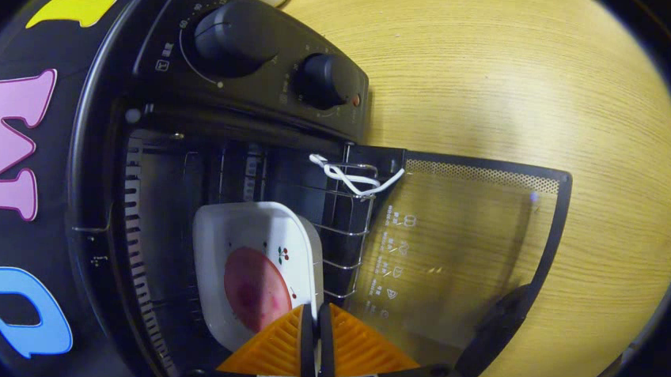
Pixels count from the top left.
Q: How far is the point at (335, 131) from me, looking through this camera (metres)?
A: Around 0.166 metres.
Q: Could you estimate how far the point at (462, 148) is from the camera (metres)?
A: Approximately 0.185 metres.
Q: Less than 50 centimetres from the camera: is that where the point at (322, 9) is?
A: yep
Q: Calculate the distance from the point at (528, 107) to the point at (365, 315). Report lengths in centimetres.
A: Approximately 25.5 centimetres.
